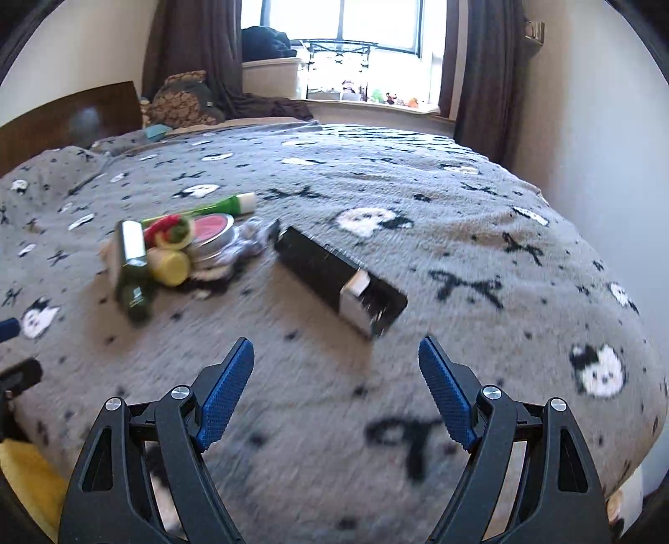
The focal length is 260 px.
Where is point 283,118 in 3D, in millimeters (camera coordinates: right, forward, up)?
(-291, 1291, 917)

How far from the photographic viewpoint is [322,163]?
0.494m

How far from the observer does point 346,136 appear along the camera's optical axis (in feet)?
2.723

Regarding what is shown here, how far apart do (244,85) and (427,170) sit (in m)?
1.486

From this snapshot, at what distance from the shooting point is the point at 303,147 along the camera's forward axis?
604 mm

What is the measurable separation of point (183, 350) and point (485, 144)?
174.1 centimetres

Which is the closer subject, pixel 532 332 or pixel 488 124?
pixel 532 332

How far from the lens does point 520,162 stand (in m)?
1.273

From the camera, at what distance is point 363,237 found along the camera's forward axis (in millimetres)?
279

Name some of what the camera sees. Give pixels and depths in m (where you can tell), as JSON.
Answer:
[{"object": "white wall", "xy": [586, 104]}, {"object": "long black box", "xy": [334, 275], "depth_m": 0.184}, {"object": "yellow-capped bottle", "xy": [169, 263], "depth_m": 0.193}, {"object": "window", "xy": [376, 25]}, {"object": "green tube", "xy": [225, 206], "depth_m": 0.298}, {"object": "green box", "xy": [131, 268], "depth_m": 0.168}]

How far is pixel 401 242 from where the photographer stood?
0.274m

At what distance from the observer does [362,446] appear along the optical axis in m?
0.114

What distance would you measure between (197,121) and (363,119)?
1056mm

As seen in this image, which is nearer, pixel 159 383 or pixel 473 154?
pixel 159 383

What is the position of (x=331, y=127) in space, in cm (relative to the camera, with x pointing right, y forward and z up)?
(-0.8, 98.5, 63.7)

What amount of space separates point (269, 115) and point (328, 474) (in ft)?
5.433

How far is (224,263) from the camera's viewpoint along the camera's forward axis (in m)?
0.209

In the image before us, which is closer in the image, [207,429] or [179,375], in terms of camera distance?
[207,429]
